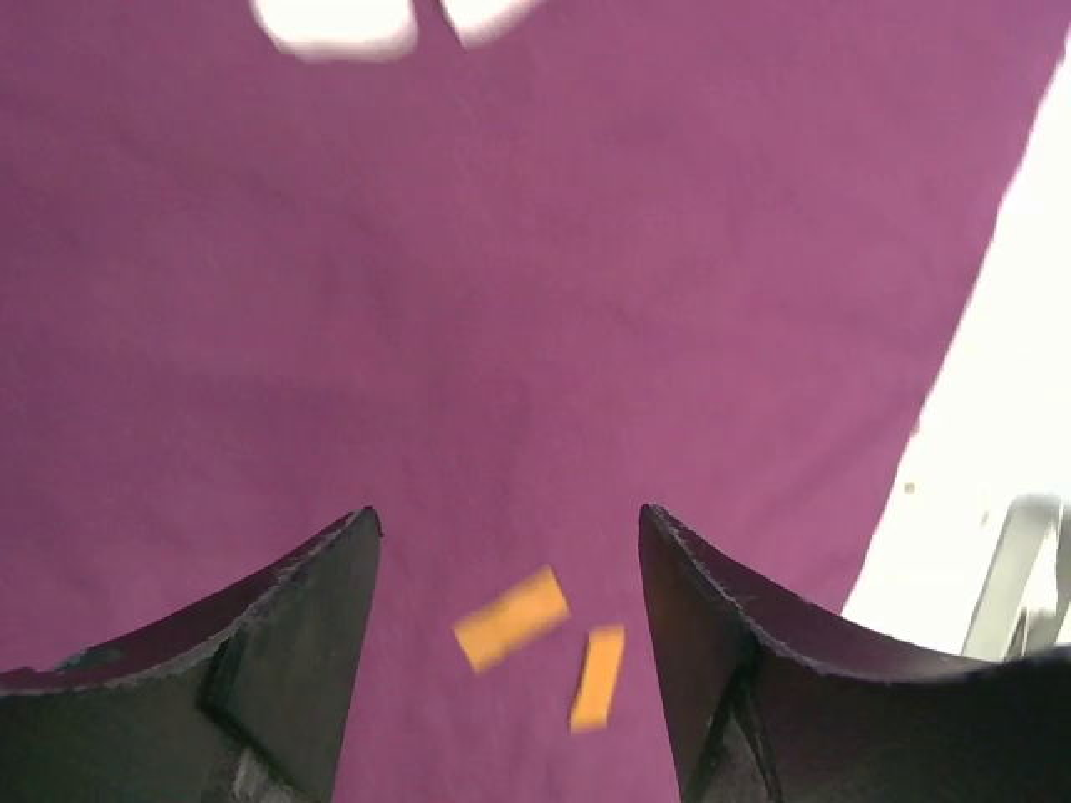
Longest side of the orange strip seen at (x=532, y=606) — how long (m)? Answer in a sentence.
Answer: In real life, the orange strip seen at (x=532, y=606) is about 0.056 meters long.
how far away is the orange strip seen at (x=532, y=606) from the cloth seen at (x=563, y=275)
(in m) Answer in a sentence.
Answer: distance from the cloth seen at (x=563, y=275) to the orange strip seen at (x=532, y=606) is roughly 0.165 meters
